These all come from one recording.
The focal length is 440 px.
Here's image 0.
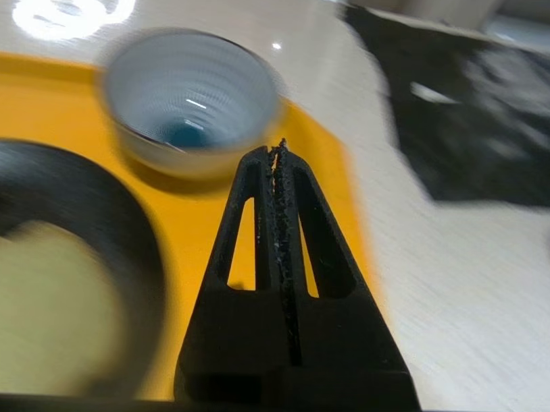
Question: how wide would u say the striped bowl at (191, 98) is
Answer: 4.4 inches

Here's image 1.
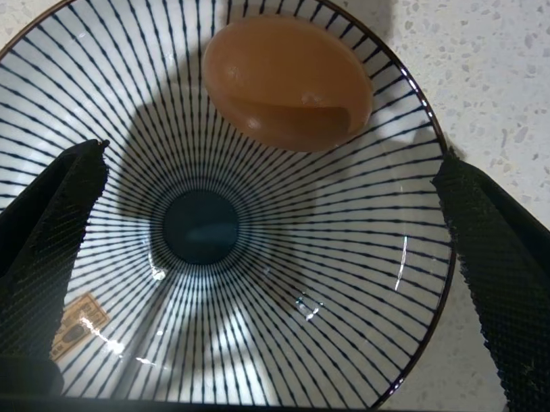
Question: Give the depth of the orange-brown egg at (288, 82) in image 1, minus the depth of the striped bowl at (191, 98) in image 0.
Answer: -7.0 inches

